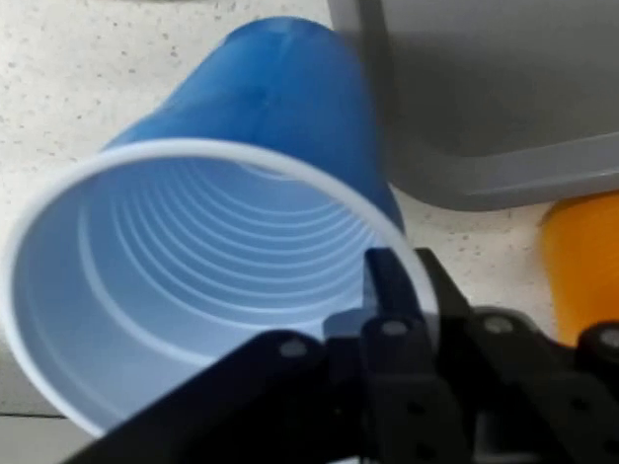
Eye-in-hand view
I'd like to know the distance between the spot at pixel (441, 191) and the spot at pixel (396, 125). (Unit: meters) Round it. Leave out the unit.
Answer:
0.04
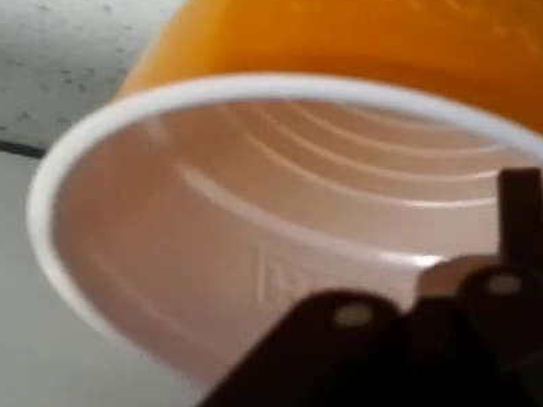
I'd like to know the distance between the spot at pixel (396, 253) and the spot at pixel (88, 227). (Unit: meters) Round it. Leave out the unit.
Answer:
0.06
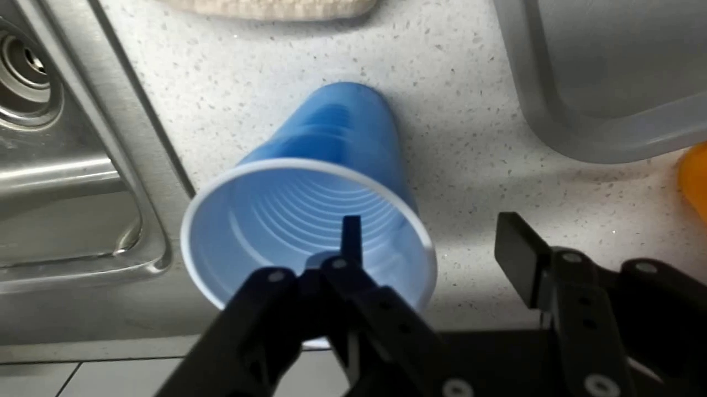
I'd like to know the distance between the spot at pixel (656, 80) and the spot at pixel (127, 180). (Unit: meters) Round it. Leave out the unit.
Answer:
0.33
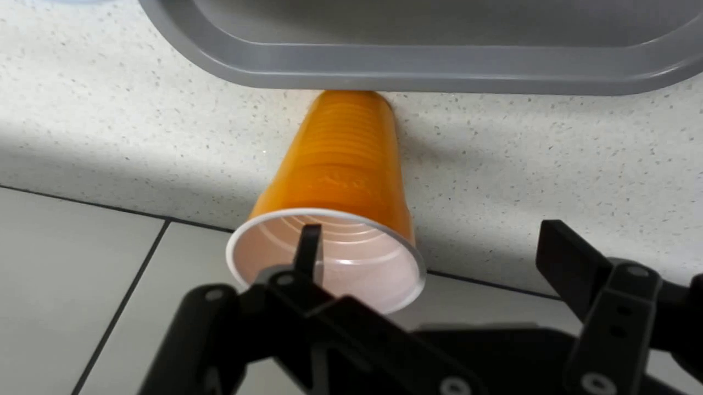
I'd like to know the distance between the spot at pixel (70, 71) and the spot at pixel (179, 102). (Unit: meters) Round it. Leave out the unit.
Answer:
0.07
